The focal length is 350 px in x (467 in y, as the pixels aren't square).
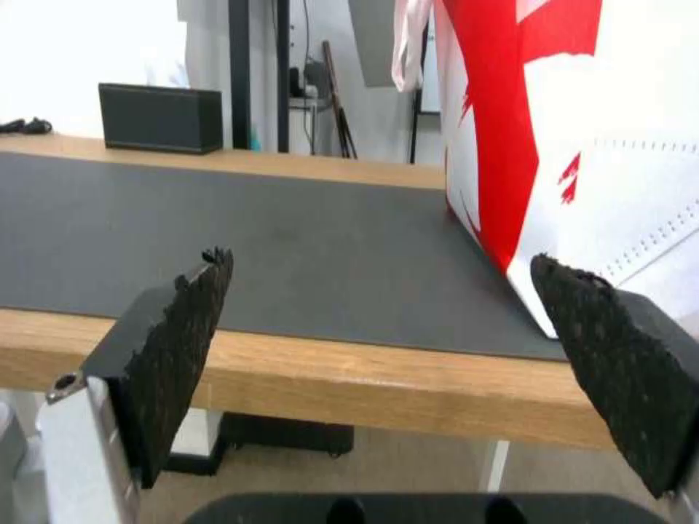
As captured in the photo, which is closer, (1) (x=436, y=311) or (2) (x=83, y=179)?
(1) (x=436, y=311)

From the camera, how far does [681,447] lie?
0.071m

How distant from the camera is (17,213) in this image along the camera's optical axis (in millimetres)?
372

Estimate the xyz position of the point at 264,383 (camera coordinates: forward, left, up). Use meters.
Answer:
(0.194, 0.047, -0.050)

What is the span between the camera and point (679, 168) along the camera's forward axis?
197 mm

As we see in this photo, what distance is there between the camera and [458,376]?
0.197m

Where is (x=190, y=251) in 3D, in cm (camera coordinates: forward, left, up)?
(31.8, 14.5, 0.8)

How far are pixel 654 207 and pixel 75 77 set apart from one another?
3.463ft

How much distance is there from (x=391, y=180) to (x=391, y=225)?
0.253 metres

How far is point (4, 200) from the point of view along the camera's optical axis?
0.404 metres

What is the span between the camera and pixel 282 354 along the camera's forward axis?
204 mm

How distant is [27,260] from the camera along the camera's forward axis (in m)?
0.289

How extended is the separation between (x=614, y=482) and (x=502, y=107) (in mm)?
1367

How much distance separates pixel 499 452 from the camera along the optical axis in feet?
3.174

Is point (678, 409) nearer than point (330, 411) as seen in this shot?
Yes

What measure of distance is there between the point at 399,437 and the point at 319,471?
0.314 m

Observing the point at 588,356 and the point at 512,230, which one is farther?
the point at 512,230

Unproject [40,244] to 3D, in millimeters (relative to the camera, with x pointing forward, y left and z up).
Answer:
(313, 278, 12)

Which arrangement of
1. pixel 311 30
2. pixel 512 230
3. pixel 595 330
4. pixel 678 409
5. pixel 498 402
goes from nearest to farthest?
pixel 678 409
pixel 595 330
pixel 498 402
pixel 512 230
pixel 311 30

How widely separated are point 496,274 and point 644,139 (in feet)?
0.447

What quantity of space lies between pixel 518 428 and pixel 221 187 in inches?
17.53

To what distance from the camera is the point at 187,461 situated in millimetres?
1101

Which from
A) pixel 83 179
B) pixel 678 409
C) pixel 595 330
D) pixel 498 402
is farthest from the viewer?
pixel 83 179
